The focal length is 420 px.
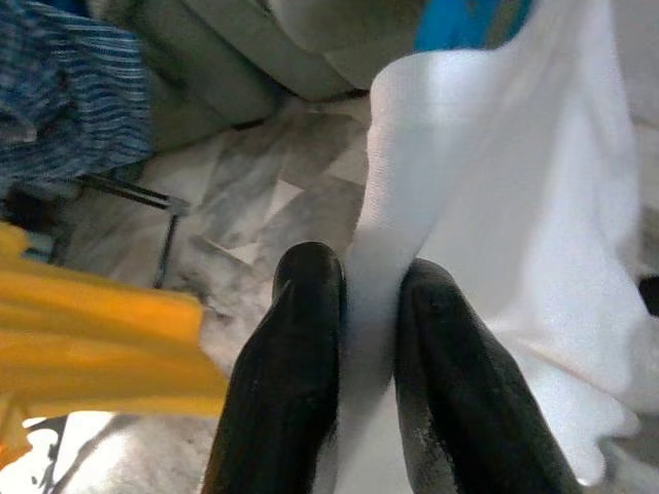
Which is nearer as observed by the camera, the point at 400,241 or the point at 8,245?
the point at 400,241

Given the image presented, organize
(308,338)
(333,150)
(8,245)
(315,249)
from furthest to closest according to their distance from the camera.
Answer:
1. (333,150)
2. (8,245)
3. (315,249)
4. (308,338)

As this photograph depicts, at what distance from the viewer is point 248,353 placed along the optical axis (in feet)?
0.207

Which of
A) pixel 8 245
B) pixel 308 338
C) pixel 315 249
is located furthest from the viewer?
pixel 8 245

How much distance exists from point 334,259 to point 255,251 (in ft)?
3.451

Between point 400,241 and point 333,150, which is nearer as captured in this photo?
point 400,241

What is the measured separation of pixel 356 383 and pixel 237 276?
3.526 feet

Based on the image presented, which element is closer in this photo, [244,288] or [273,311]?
[273,311]

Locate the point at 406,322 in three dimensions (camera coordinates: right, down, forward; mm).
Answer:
(13, 13, 73)

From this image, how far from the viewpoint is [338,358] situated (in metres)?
0.063

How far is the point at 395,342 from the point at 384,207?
0.083 ft

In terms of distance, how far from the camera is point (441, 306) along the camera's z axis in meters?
0.070

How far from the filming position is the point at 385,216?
0.079 m

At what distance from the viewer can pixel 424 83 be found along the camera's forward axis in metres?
0.078

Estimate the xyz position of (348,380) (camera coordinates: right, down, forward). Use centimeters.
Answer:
(0.3, 2.5, 7.8)

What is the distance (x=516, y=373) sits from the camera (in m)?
0.063

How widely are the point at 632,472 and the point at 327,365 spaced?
75.8cm

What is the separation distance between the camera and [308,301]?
0.071 m

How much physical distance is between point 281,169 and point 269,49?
319 mm

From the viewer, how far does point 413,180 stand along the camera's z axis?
0.078 meters

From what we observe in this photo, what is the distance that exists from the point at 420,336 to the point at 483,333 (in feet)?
0.034

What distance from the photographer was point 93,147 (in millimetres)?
732

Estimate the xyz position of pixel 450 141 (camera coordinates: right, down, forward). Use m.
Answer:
(0.023, -0.021, 0.081)
